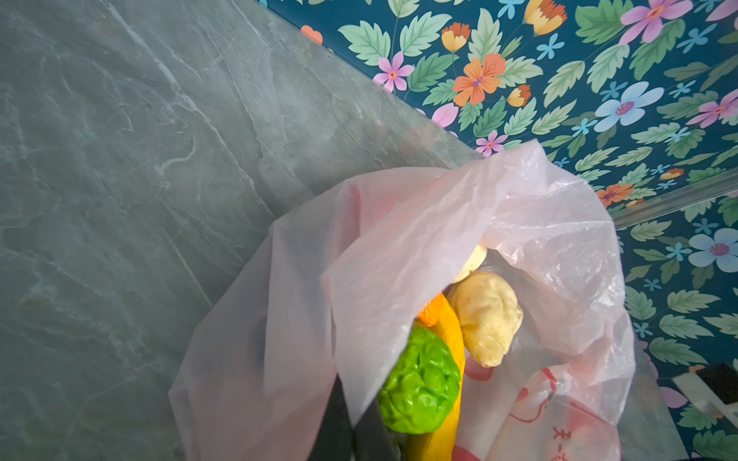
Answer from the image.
**Which one is more in the foreground, the spot at pixel (x=633, y=286) or the spot at pixel (x=621, y=69)?
A) the spot at pixel (x=633, y=286)
B) the spot at pixel (x=621, y=69)**
B

**Which one is more in the foreground, the spot at pixel (x=240, y=214) or the spot at pixel (x=144, y=385)?
A) the spot at pixel (x=240, y=214)
B) the spot at pixel (x=144, y=385)**
B

**Which one is more in the foreground, the spot at pixel (x=81, y=37) or the spot at pixel (x=622, y=46)?
A) the spot at pixel (x=81, y=37)
B) the spot at pixel (x=622, y=46)**
A

**Distance of the spot at pixel (x=622, y=46) relative to the spot at pixel (x=240, y=214)?
A) 33.7 inches
B) 22.0 inches**
B

**How far does the camera sit from the spot at pixel (x=590, y=236)?
A) 8.0 inches
B) 4.7 inches
C) 2.7 inches**
A

**Estimate the distance that separates the spot at pixel (x=144, y=385) and the spot at pixel (x=633, y=286).
A) 75.3 inches
B) 37.4 inches
C) 9.2 inches
D) 18.6 inches**
B

